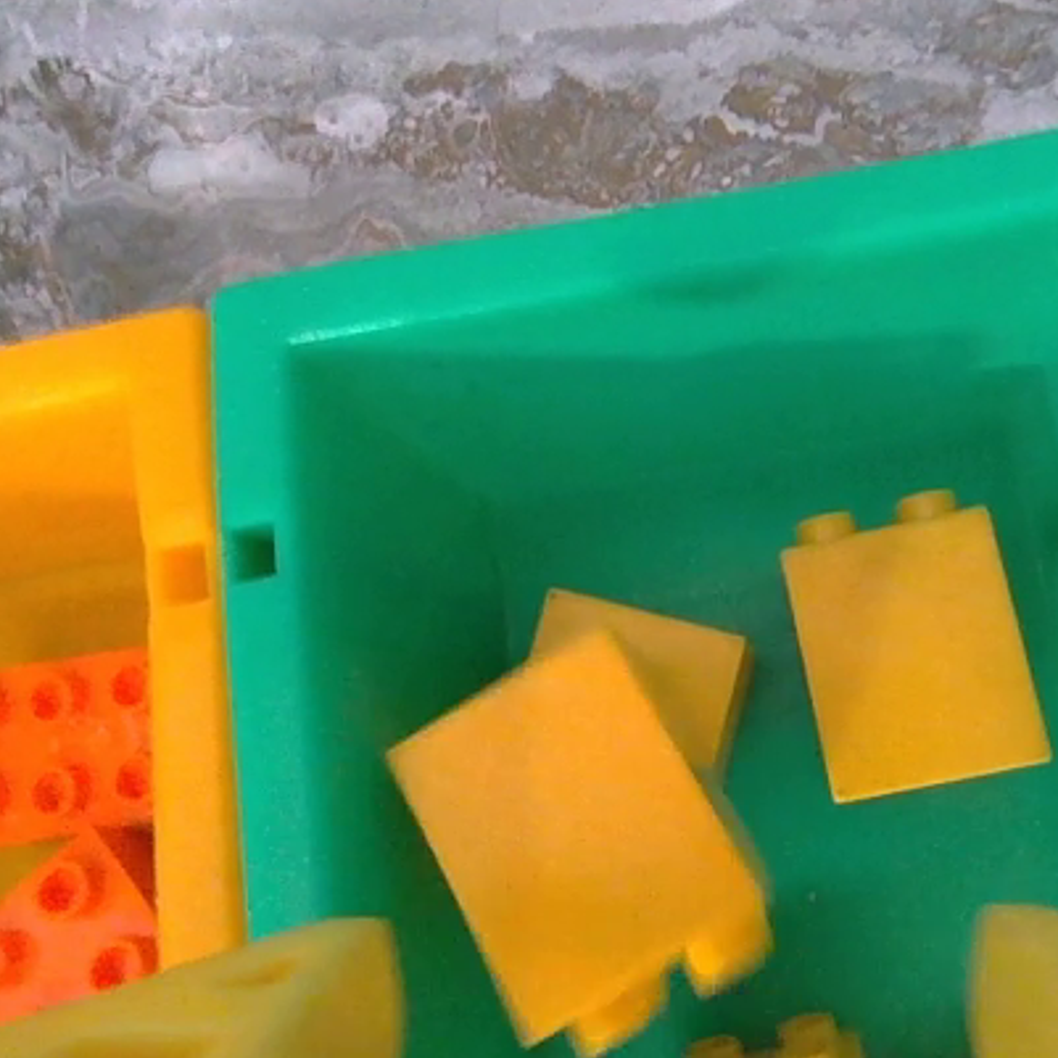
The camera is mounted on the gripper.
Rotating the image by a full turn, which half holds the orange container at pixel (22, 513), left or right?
Left.
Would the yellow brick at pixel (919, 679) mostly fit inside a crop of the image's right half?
Yes.
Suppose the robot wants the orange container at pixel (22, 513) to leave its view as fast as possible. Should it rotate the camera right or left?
Right.
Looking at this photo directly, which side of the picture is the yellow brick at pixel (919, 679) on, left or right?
Right.
